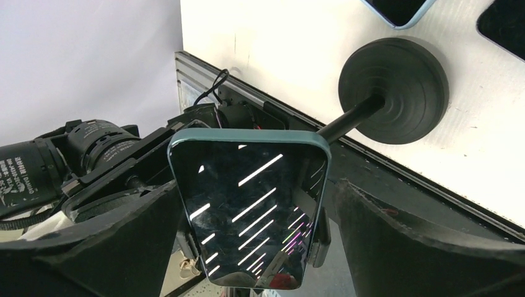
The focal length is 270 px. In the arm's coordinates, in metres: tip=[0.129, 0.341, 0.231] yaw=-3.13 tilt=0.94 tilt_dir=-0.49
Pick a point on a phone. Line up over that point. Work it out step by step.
Phone: pixel (239, 167)
Spot straight below the gripper: (260, 182)
Offset right in the picture: about 0.011 m (measured in the arm's xy plane; from this camera angle, the point appears left of the landing spot)
Offset up in the picture: about 0.023 m
Picture right, in the arm's axes = (cos(yaw), sin(yaw)) = (cos(-3.13), sin(-3.13)) = (-1.000, -0.012)
Picture up, in the arm's axes = (-sin(yaw), cos(yaw)) = (0.012, -1.000)
Move = offset right * picture right + offset up * picture up = 0.011 * (-1.000, -0.012) + 0.023 * (0.012, -1.000) = (-0.011, -0.023) m
Target = tip + move = (0.129, 0.341) + (-0.011, -0.023) = (0.118, 0.318) m
Length of the move = sqrt((-0.011)^2 + (-0.023)^2) = 0.025 m
Already lined up (within 0.02 m)? 0.025 >= 0.02, so no
